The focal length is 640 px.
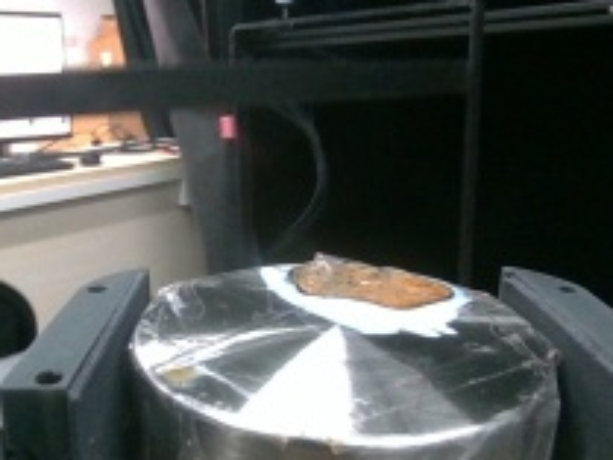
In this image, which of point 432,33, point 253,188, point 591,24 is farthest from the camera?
point 253,188

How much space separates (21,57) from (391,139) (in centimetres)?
104.5

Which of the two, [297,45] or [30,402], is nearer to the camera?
[30,402]

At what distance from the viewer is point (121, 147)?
1995mm

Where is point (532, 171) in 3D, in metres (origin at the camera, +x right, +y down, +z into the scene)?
(0.426, -0.109, 1.253)

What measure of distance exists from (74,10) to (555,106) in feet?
9.124

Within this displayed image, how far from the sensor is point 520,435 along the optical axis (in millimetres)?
70

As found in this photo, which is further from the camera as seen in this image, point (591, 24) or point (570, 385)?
point (591, 24)

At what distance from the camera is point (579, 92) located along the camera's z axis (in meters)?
1.156

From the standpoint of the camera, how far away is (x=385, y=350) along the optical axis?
0.080 meters

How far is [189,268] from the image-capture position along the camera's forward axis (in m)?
1.926

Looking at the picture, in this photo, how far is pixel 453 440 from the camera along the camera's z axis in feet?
0.211

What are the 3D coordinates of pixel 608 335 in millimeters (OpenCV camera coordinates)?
(38, 13, 82)

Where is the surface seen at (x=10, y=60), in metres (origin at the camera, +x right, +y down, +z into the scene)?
(-0.817, -0.468, 1.735)

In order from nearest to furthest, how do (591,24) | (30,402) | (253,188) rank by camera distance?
(30,402)
(591,24)
(253,188)

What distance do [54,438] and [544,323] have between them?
2.57 inches

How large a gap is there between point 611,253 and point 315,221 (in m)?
0.797

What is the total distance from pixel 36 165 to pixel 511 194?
1199mm

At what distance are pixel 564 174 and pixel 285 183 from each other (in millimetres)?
732

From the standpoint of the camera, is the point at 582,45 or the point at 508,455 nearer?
the point at 508,455

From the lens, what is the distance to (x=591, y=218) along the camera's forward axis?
119.4 cm

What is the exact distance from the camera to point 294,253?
5.772 feet

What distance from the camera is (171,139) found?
2067 mm
